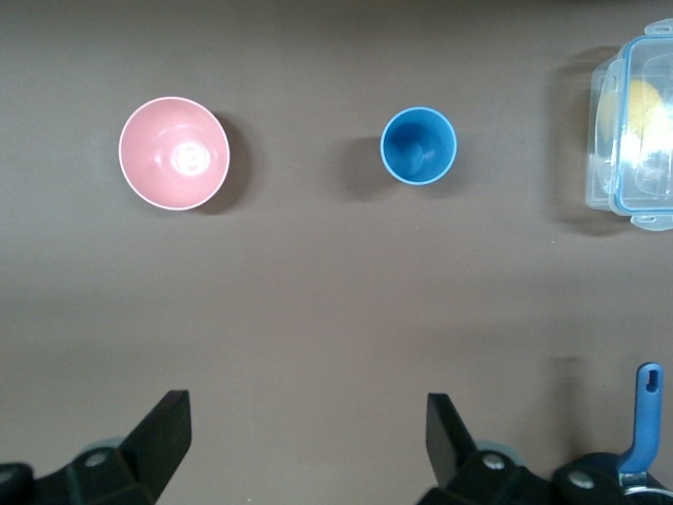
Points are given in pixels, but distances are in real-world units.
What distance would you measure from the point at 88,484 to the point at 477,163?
54.4 centimetres

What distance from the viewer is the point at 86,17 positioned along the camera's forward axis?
0.524 metres

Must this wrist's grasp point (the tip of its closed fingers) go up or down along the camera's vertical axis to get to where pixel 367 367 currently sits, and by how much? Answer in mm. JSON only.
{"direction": "down", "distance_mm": 102}

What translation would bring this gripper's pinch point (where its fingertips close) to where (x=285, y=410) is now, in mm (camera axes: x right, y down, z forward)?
(-67, 168, 426)

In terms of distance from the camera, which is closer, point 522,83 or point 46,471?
point 522,83

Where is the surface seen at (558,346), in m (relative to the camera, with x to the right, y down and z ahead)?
(0.314, 0.132, 0.577)

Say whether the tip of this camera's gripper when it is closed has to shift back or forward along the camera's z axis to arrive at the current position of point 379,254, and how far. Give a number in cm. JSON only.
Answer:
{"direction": "forward", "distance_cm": 39.9}

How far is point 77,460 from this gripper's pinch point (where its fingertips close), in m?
0.083

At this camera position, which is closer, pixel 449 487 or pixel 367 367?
pixel 449 487

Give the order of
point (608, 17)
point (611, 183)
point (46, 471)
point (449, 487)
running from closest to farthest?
point (449, 487) < point (611, 183) < point (608, 17) < point (46, 471)

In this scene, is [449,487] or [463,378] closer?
[449,487]

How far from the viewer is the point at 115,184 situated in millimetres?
551

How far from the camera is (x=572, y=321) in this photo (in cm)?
57.3

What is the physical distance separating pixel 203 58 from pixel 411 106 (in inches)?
11.08

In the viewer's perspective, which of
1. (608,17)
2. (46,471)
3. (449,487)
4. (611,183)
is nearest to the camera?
(449,487)

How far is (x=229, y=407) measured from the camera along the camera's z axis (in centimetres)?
58.9

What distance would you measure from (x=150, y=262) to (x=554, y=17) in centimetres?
63.1

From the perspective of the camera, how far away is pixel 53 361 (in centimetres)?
58.1

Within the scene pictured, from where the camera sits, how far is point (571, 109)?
1.767 ft

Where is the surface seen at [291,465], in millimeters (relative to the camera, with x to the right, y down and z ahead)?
(-70, 314, 601)

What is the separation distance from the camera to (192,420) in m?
0.592

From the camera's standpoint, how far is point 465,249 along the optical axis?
0.562 metres

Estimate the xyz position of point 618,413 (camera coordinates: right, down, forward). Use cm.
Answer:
(40.9, 23.4, 58.9)

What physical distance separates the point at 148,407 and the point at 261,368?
0.581ft

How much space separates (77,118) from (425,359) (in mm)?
580

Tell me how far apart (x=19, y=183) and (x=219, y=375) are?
0.379 meters

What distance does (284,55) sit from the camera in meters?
0.530
